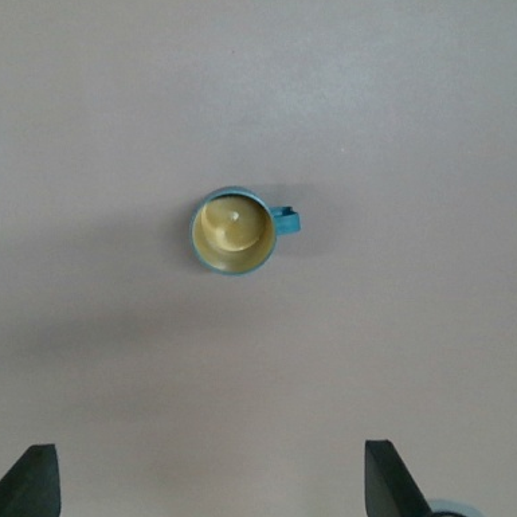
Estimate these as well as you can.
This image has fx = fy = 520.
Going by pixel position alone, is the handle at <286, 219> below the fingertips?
No.

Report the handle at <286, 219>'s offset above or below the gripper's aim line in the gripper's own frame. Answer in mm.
Up: 61 mm.

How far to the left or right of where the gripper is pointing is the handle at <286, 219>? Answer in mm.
Right: 53 mm.

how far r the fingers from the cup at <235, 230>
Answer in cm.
42.8 cm.

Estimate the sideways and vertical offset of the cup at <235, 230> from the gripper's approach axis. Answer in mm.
Right: 3 mm, up: 47 mm.

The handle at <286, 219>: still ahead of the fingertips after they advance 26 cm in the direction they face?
Yes.

